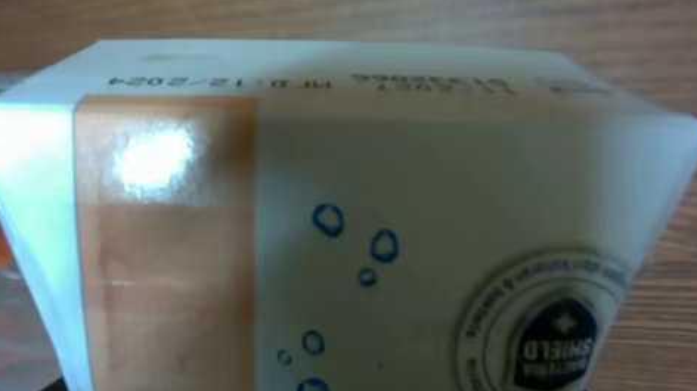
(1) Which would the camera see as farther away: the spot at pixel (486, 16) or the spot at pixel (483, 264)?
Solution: the spot at pixel (486, 16)
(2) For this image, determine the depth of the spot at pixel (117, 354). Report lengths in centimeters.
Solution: about 5.9 centimeters
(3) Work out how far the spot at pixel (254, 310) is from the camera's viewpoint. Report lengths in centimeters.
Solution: about 5.7 centimeters
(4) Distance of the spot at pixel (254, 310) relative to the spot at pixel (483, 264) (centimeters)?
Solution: about 2.7 centimeters
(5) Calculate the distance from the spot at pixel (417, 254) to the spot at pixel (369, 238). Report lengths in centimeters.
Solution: about 0.6 centimeters
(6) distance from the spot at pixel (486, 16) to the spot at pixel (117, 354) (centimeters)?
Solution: about 24.1 centimeters
